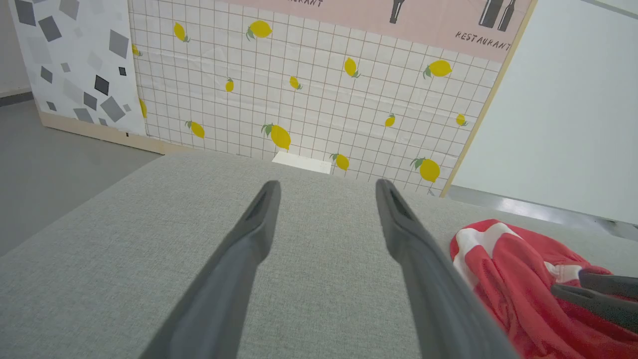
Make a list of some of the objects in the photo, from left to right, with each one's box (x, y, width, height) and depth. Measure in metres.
lemon print backdrop board: [130, 0, 400, 195]; 0.834 m
white board: [272, 151, 60, 23]; 0.949 m

